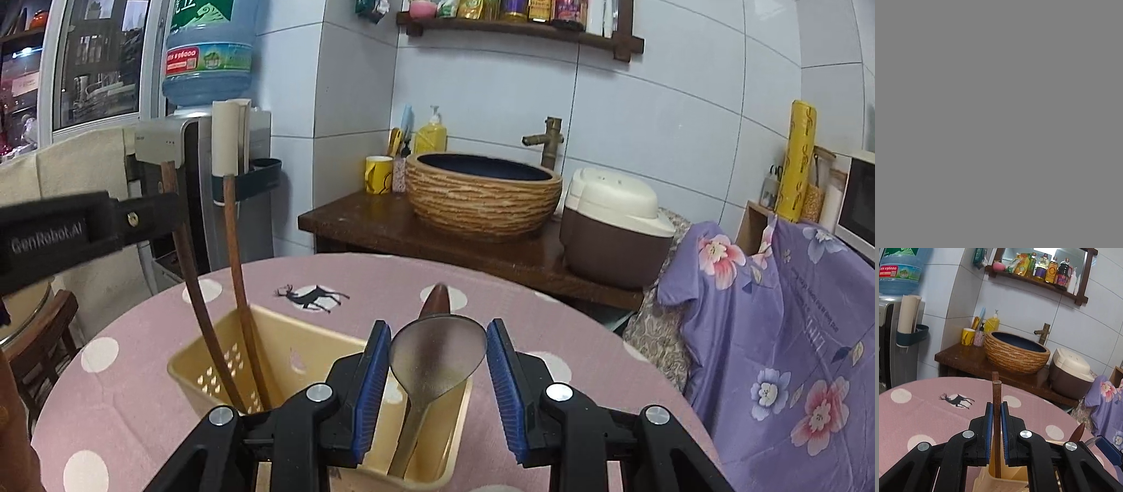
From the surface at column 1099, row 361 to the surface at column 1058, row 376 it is 67.1 cm.
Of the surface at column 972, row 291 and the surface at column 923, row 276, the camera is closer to the surface at column 923, row 276.
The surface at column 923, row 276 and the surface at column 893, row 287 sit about 22.1 cm from each other.
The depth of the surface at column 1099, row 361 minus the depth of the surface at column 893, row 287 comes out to 55.3 cm.
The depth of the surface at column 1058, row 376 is 65.2 cm.
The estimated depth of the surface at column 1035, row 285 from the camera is 90.8 cm.
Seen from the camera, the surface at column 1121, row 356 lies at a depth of 94.8 cm.
